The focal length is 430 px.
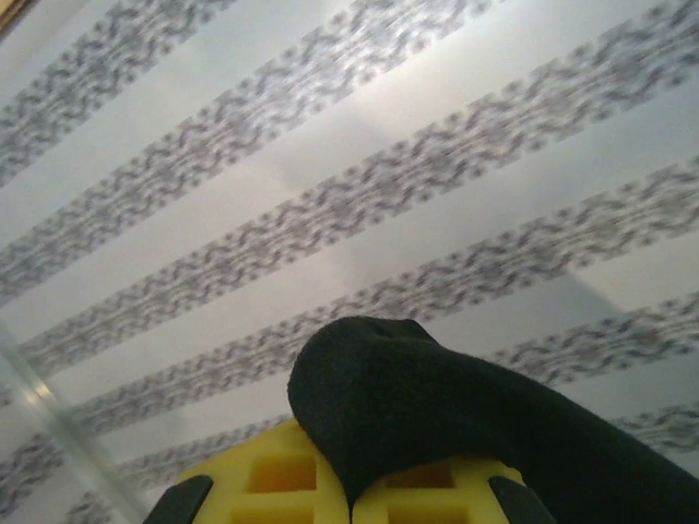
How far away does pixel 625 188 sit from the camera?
41.6 cm

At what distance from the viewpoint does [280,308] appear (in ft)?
1.83

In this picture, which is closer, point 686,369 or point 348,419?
point 348,419

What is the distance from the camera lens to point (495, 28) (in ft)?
1.29

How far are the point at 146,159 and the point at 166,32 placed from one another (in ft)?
0.48

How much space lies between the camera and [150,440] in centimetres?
72.6

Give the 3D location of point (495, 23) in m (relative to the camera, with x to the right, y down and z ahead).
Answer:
(0.134, -0.223, 0.390)

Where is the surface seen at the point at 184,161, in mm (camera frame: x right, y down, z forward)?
(-199, -127, 513)

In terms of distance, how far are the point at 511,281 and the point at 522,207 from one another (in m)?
0.08

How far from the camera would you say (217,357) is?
0.62 m

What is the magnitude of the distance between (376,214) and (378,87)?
132 millimetres

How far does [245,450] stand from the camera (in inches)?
2.80

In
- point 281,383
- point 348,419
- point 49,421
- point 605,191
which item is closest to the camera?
point 348,419

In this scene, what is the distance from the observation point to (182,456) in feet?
2.37

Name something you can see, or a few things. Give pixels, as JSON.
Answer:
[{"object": "black t-shirt", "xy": [437, 404]}]

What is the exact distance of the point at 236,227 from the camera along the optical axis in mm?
529

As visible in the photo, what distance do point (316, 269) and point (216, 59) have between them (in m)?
0.26

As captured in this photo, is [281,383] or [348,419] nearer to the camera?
[348,419]
